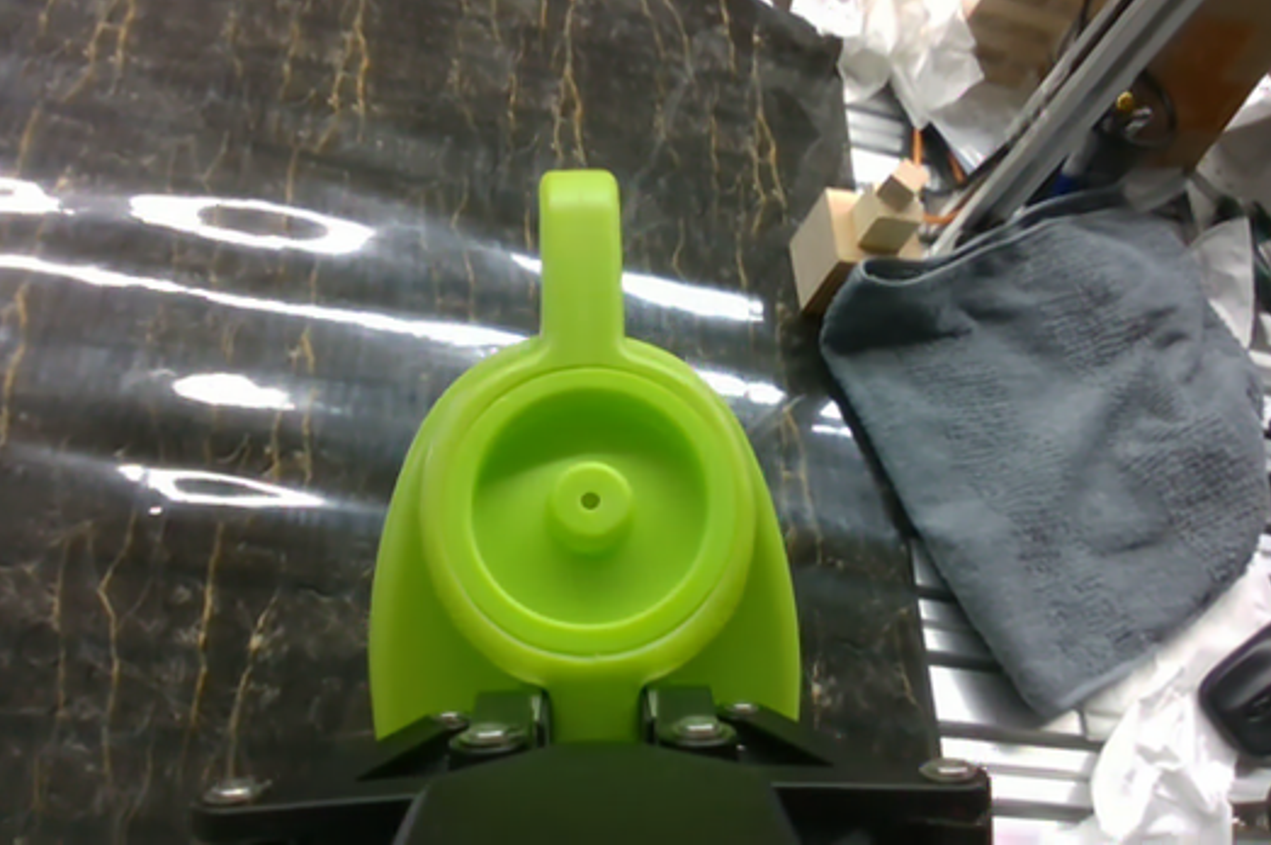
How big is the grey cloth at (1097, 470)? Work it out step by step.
True size ≈ 27.1 cm
Edge pixels: (968, 246), (1185, 622)
Apparent size = √((1185 - 968)² + (622 - 246)²) = 434 px
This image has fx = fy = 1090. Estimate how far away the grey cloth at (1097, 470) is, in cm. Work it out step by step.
Distance = focal length × true size / apparent size = 1090 × 27.1 / 434 = 68.1 cm
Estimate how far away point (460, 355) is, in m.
0.65
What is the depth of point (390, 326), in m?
0.64
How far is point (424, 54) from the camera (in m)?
0.76
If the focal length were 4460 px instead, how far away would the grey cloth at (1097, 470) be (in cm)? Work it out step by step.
Distance = focal length × true size / apparent size = 4460 × 27.1 / 434 = 278.5 cm
